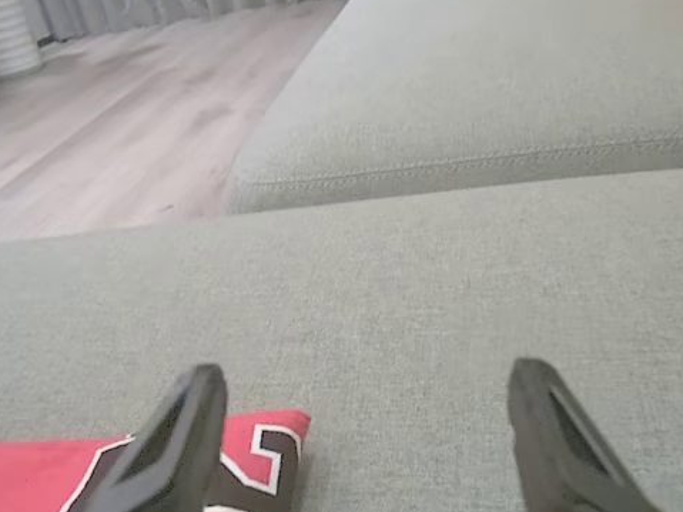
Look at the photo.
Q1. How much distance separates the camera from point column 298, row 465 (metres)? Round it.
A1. 0.24 metres.

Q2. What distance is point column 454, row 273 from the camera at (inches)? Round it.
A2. 13 inches.

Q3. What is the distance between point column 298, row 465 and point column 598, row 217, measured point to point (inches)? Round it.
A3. 9 inches.

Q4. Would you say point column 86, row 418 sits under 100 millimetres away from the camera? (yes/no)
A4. No.

